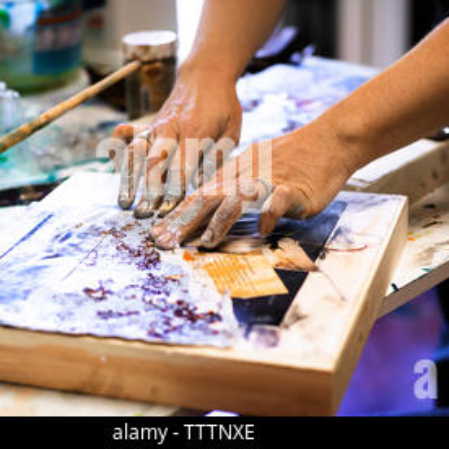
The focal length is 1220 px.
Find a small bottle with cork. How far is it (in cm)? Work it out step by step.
Location: (150, 70)
Endpoints: (142, 116), (155, 31)
Span in pixels = √((155 − 142)² + (116 − 31)²) = 86 px
Real span ≈ 8.6 cm
Depth = focal length × real span ÷ span in pixels = 1220 × 8.6 ÷ 86 = 122.0 cm
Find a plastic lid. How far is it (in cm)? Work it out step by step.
Location: (148, 44)
Endpoints: (122, 46), (176, 43)
Span in pixels = √((176 − 122)² + (46 − 43)²) = 54 px
Real span ≈ 5.4 cm
Depth = focal length × real span ÷ span in pixels = 1220 × 5.4 ÷ 54 = 122.0 cm
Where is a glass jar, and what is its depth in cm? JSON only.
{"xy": [39, 33], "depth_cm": 130.0}
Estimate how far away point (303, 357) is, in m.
0.826
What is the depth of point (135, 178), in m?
1.018
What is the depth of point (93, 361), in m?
0.849
